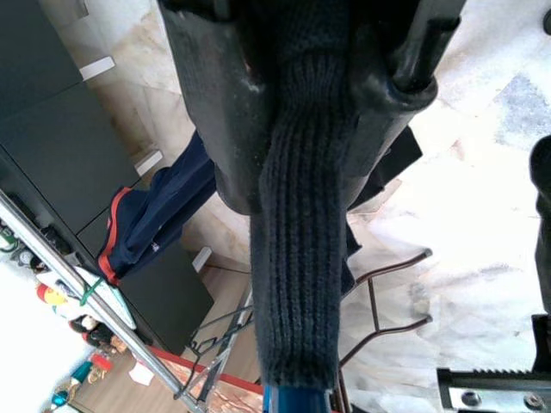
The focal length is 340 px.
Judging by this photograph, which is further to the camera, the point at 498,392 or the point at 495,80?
the point at 495,80

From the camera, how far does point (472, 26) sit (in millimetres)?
727

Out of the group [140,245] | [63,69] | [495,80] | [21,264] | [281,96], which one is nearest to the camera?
[281,96]

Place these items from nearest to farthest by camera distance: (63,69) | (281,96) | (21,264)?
(281,96) → (63,69) → (21,264)

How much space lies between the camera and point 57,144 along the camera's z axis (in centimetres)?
94.8

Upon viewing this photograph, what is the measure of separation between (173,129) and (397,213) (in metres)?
0.87

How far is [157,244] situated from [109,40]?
3.049ft

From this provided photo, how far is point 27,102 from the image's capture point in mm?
876

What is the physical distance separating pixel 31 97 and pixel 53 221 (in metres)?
0.34

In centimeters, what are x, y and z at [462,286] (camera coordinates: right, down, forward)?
(68.3, 27.3, 122.4)

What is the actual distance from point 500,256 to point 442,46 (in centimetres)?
124.0

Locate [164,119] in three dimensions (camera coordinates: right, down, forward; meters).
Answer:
(-0.412, -0.349, 1.289)

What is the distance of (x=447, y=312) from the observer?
1350 mm

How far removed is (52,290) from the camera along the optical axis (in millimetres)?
1254

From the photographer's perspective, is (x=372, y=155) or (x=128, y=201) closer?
(x=372, y=155)

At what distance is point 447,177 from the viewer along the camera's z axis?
38.35 inches

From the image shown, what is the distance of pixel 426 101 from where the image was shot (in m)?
0.07

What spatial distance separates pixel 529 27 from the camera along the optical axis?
693 mm

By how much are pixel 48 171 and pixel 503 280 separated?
4.731 feet

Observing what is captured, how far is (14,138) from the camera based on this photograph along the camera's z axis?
0.85m

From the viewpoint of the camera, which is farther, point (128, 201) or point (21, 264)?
point (21, 264)

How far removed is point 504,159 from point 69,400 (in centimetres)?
180.7

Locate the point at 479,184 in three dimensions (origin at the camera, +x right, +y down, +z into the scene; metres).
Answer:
(0.576, -0.075, 0.950)
